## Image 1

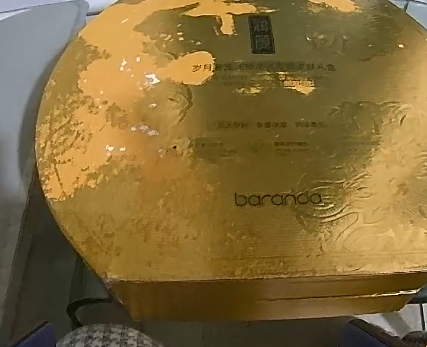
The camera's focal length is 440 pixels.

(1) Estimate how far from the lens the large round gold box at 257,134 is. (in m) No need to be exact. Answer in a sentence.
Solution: The depth is 0.31 m.
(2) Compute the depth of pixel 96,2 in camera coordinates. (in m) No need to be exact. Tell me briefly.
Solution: 0.62 m, roughly.
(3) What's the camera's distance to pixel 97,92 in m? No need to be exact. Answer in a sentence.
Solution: The camera is 0.34 m from pixel 97,92.
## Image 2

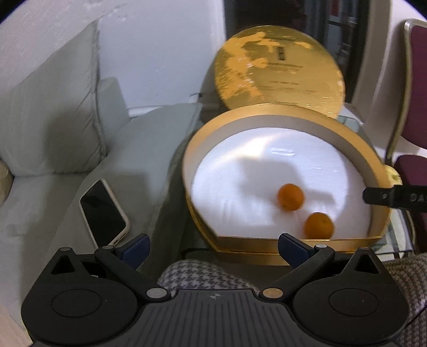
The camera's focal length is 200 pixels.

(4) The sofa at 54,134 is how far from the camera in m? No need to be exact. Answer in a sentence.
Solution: It's 0.45 m away.
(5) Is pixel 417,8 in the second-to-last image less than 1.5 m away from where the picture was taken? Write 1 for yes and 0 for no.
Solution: 1
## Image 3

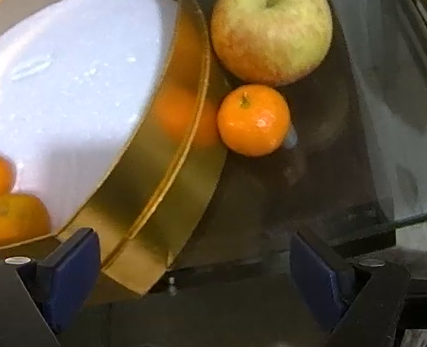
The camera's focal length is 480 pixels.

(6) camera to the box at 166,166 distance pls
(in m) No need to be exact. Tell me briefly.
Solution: Depth: 0.26 m.
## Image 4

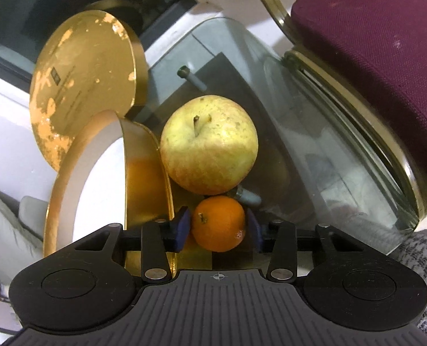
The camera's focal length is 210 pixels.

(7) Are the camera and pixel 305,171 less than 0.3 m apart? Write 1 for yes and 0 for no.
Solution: 1
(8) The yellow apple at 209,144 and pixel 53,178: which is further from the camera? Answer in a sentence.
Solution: Pixel 53,178 lies farther out.
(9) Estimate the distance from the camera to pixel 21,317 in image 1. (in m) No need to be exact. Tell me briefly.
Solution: Looks like 0.36 m.
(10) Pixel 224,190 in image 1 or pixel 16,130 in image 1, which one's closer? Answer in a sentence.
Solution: It's pixel 224,190 in image 1.
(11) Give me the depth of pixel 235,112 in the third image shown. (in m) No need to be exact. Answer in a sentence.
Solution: The camera is 0.28 m from pixel 235,112 in the third image shown.
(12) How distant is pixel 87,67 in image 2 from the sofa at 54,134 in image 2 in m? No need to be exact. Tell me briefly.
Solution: Estimated: 0.23 m.
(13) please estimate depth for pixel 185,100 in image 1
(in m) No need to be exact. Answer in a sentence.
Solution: I'd say 0.33 m.
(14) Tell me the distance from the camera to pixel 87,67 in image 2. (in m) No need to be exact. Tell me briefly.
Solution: Depth: 0.39 m.
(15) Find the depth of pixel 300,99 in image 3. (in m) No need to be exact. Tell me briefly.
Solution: Close to 0.34 m.
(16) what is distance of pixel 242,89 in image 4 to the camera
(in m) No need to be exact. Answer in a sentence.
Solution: That's 0.28 m.
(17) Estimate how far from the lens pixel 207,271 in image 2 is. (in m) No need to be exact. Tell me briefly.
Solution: 0.25 m from the camera.
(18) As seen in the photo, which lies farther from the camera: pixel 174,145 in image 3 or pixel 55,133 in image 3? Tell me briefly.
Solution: pixel 55,133 in image 3
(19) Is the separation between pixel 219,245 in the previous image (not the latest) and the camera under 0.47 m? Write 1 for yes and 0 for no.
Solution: 1
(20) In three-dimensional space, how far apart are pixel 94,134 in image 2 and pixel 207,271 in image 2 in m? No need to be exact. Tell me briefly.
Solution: approx 0.48 m
